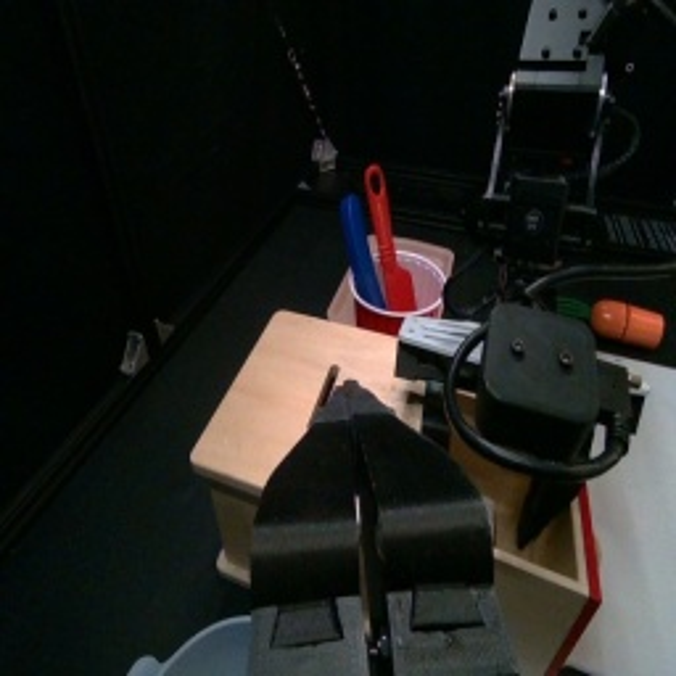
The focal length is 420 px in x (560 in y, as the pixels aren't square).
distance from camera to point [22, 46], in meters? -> I'd estimate 0.372 m.
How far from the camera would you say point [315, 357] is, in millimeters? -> 356 mm or so.
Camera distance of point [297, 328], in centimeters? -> Looks like 38.1 cm.
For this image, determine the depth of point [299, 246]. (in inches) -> It's about 28.7 in away.
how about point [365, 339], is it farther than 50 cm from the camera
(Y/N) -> N.
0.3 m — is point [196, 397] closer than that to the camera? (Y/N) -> N.
